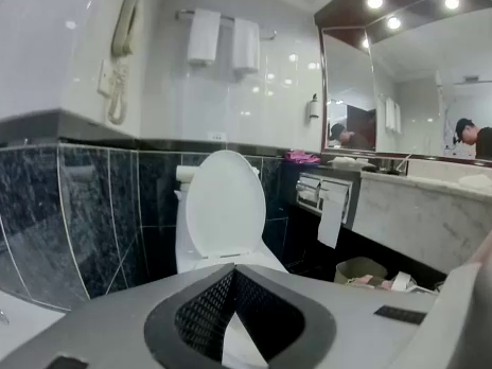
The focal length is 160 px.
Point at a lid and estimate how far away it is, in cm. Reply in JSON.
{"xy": [227, 201], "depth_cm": 69.3}
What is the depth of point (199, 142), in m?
0.825
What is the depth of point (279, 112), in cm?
93.6
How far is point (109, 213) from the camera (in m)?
0.428
